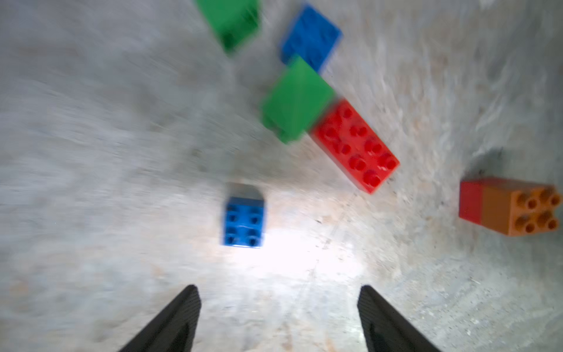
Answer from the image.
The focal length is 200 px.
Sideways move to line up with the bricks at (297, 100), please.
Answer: Right 0.5 in.
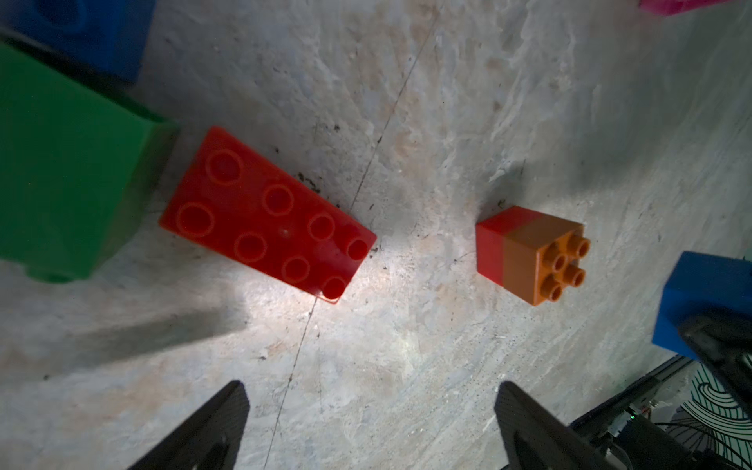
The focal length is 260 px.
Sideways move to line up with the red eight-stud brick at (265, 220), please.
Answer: Left 1.4 in.
